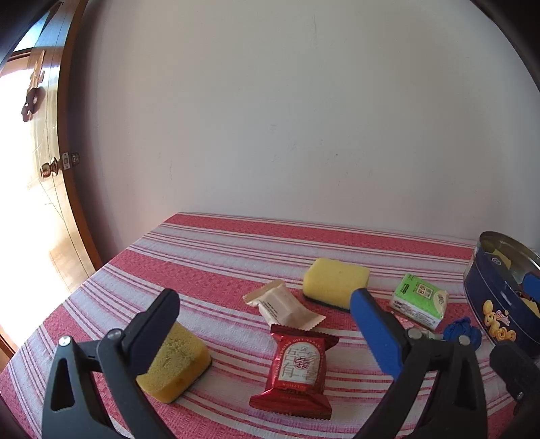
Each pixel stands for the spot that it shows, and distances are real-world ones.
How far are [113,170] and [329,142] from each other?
0.62 meters

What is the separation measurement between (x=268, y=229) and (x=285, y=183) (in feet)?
0.31

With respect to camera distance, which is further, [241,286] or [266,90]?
[266,90]

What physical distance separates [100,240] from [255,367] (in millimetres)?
907

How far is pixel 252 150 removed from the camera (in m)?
0.38

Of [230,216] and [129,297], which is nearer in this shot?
[129,297]

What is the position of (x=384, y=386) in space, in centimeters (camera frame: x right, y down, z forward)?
(10.1, 13.3, 11.6)

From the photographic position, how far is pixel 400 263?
10.71 inches

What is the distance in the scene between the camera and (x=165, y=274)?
273mm

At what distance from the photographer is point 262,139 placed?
368mm

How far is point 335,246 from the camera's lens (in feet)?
1.08

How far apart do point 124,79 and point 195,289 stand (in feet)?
1.93

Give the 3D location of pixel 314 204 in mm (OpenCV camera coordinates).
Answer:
(97, -51, 400)

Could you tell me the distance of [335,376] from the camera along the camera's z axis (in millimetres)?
137

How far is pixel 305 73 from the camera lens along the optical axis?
0.940ft

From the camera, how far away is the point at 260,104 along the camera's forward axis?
336mm

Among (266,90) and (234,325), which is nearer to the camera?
(234,325)

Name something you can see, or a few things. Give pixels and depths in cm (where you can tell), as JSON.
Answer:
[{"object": "cream packet", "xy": [284, 307], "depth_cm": 19.1}, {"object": "red-and-white striped cloth", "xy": [236, 257], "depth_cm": 31.1}, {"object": "wooden door", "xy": [51, 203]}, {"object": "red snack packet", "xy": [299, 368], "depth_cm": 12.5}]
